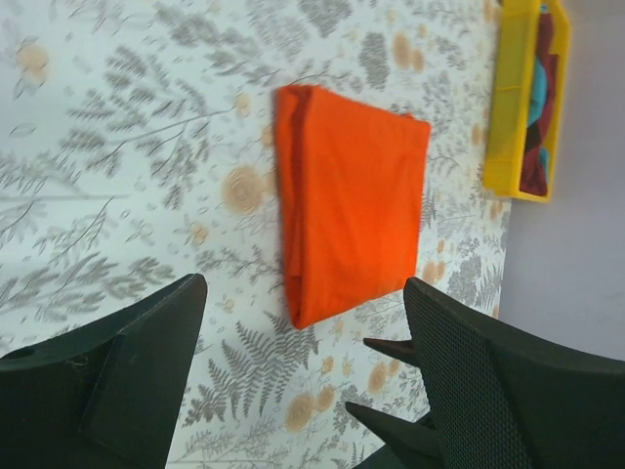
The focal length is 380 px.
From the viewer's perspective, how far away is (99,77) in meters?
0.227

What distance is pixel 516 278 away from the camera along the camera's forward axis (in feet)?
2.795

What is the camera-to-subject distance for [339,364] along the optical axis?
43.6 cm

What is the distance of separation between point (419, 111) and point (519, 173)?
0.259 metres

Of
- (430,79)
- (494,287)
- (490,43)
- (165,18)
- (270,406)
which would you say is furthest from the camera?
(494,287)

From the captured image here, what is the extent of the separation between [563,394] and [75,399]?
0.267 ft

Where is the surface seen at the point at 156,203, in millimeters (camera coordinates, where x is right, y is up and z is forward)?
(-101, 23, 262)

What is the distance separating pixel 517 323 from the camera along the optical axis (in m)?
0.855

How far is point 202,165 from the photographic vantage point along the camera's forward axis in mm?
284

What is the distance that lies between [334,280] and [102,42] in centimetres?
25.7

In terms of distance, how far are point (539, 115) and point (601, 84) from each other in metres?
0.252

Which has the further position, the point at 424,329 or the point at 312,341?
the point at 312,341

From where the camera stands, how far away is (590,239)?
2.517 ft

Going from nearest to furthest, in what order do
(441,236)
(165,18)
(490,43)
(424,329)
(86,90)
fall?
(424,329) < (86,90) < (165,18) < (441,236) < (490,43)

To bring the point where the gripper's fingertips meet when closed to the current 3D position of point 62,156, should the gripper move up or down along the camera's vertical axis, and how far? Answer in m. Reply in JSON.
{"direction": "up", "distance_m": 0.065}

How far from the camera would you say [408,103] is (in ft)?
1.579

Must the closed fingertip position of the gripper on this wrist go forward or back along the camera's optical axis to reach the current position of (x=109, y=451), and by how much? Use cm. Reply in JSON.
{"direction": "back", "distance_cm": 6.8}

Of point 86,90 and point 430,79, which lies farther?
point 430,79

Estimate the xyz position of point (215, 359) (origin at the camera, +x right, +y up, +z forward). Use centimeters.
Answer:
(-7.3, -9.9, 31.2)

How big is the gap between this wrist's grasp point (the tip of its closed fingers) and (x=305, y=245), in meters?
0.184

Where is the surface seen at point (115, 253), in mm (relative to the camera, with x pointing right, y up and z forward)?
(-122, -10, 246)

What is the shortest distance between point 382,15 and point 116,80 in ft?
1.028

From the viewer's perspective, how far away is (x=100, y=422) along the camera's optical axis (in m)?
0.076

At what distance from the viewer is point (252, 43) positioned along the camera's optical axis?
0.993 ft

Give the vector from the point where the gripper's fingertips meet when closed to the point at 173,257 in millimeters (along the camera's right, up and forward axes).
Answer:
(-93, 4, 126)

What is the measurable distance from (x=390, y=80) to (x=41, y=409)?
46.3 centimetres
